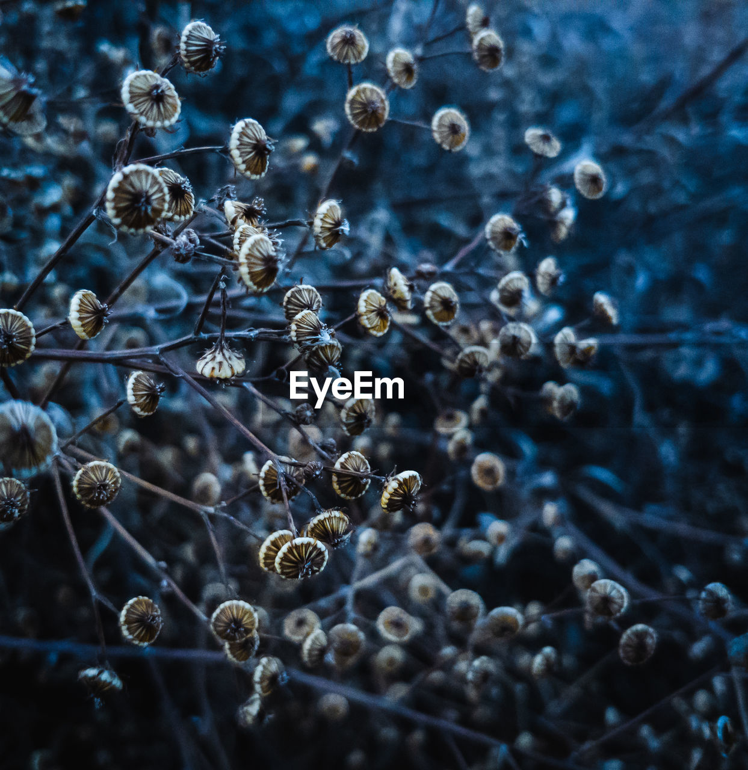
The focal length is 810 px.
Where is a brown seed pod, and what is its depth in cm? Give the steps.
Location: (136, 198)
Opposite edges: (127, 231), (145, 165)
Apparent size = sqrt((145 - 127)^2 + (231 - 165)^2) = 68 px
Physical size: about 1.0 cm
Distance = focal length * physical size / apparent size = 810 * 1.0 / 68 = 11.9 cm
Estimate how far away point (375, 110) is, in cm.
15.6
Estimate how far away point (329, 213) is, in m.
0.143
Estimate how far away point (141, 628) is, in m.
0.138
